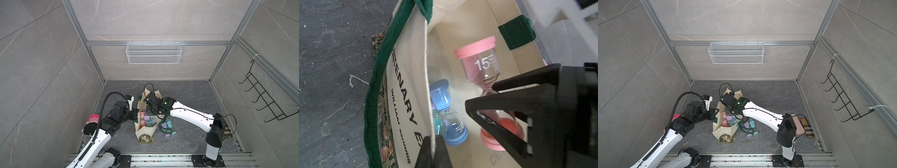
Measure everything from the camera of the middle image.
How far is the pink hourglass near (481, 60) beyond where the jaws currently end, along the gripper axis?
=> About 7.0 cm.
How far would the fingers have to move in a straight line to touch the blue hourglass near (452, 126)?
=> About 17.4 cm.
alignment move for the pink hourglass near (481, 60)?
=> 4.9 cm right / 2.8 cm up.
